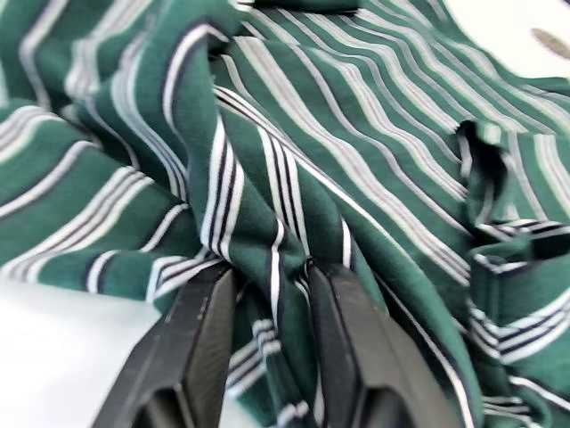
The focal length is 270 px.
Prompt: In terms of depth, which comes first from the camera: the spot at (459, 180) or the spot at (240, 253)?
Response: the spot at (240, 253)

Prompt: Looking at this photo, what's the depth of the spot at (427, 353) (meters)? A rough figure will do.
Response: 0.09 m

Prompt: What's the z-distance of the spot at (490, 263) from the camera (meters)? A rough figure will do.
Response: 0.10 m

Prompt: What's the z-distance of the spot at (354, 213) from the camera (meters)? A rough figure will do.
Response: 0.10 m

